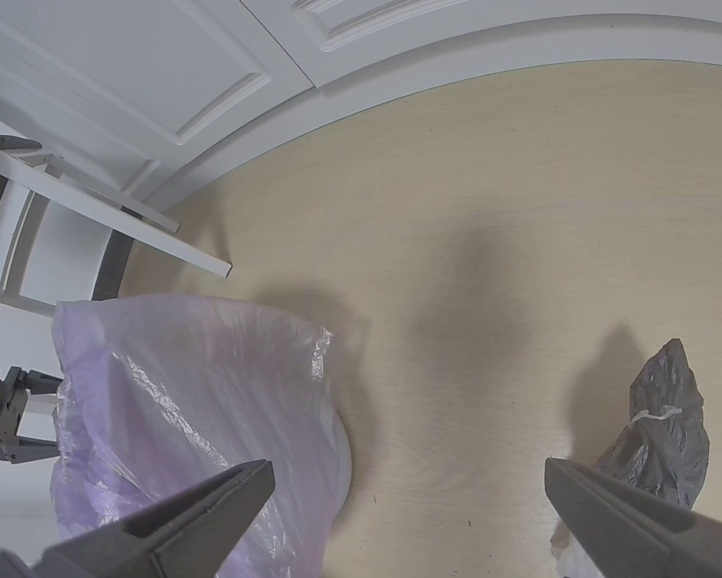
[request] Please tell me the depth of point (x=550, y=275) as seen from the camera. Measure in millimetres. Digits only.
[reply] 249
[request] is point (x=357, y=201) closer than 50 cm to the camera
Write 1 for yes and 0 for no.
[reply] 1
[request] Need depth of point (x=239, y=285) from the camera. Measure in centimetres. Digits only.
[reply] 50.6
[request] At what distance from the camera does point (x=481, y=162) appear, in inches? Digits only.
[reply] 13.1
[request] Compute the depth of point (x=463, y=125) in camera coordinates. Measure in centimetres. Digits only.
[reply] 36.7
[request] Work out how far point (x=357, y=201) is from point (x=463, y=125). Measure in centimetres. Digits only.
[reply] 18.2
